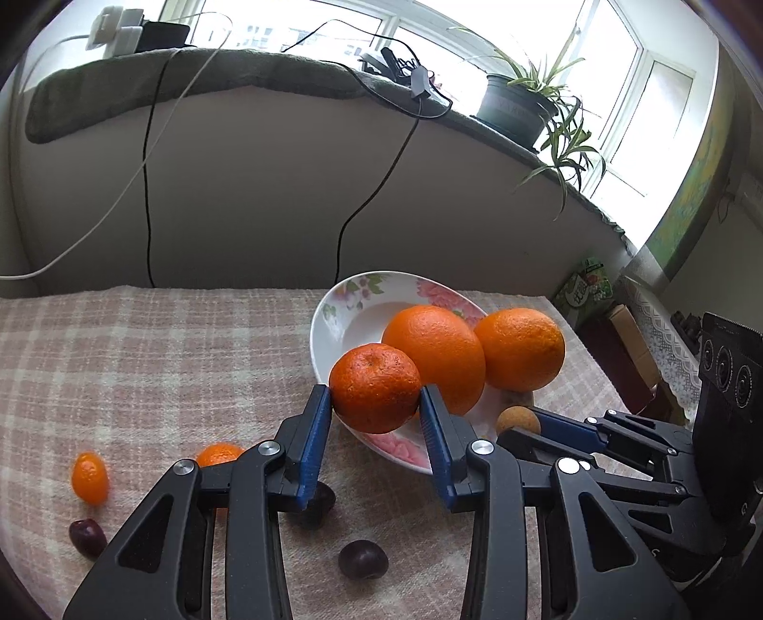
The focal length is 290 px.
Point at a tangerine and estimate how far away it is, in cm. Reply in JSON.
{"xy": [375, 381], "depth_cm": 11.3}
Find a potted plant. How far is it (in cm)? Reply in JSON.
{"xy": [517, 111], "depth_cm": 36.9}
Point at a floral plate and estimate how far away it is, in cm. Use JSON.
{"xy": [341, 328], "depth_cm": 20.4}
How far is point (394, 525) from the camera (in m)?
0.138
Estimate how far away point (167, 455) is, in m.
0.119
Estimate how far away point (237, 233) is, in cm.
31.2
